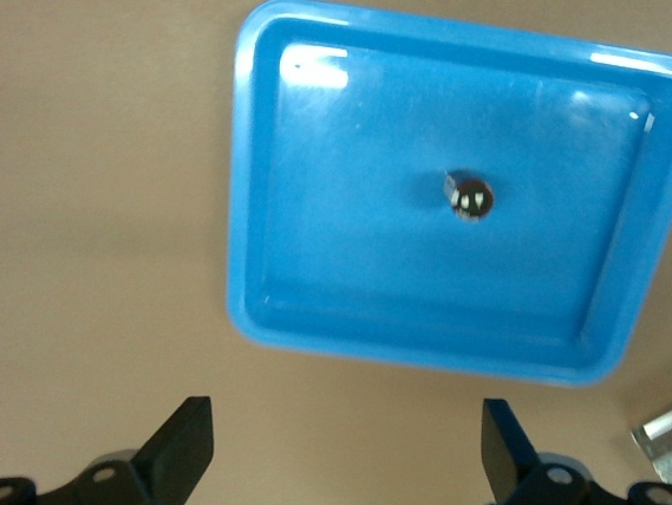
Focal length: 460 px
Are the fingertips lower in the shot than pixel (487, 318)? Yes.
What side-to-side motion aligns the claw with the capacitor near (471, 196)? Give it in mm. 77 mm to the right.
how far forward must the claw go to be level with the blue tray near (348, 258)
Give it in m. Around 0.229 m.
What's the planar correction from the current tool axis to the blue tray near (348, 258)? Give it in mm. 13 mm to the left; 36 mm up.
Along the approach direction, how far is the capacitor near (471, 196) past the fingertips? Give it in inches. Around 6.4 in.
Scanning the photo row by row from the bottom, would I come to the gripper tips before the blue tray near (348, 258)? Yes.
